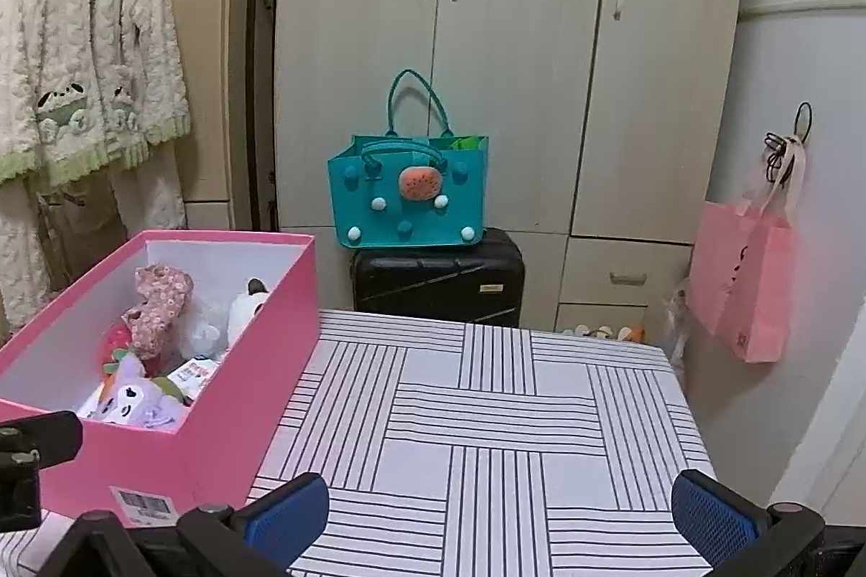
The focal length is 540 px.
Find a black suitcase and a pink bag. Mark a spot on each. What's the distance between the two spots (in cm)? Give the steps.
Black suitcase: at (456, 284), depth ≈ 103.5 cm
Pink bag: at (743, 248), depth ≈ 94.4 cm
Difference in the image plane ≈ 55.9 cm
Depth difference = 103.5 - 94.4 = 9.1 cm
Total distance = √(difference in the image plane² + depth difference²) = √(55.9² + 9.1²) = 56.6 cm
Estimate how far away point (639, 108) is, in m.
1.08
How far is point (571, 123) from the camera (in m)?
1.09
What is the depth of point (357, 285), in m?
1.02
